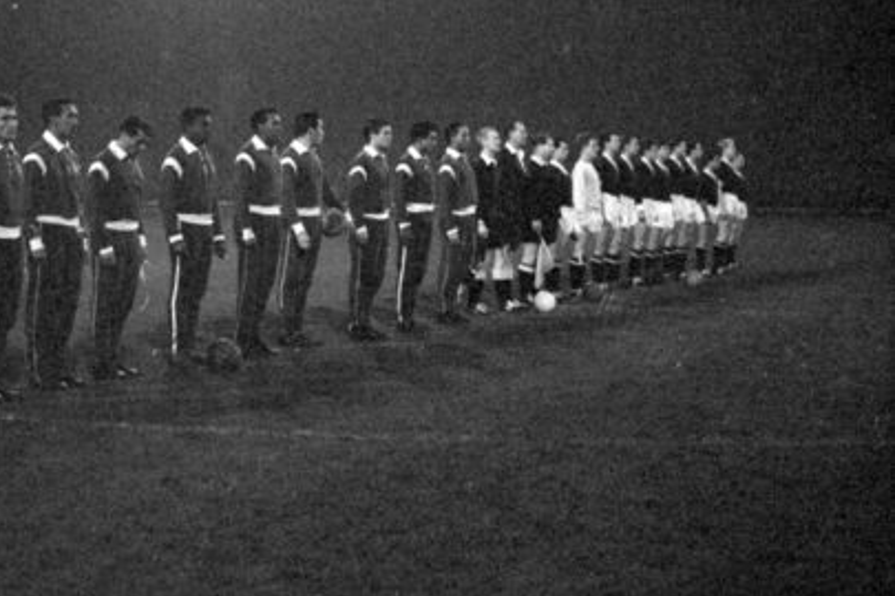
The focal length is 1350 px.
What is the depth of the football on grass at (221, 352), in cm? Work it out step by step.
Endpoints: (204, 356), (243, 356)
Real span ≈ 34.0 cm
Apparent span = 243 - 204 = 39 px
Depth = focal length · real span / apparent span = 1350 · 34.0 / 39 = 1176.9 cm
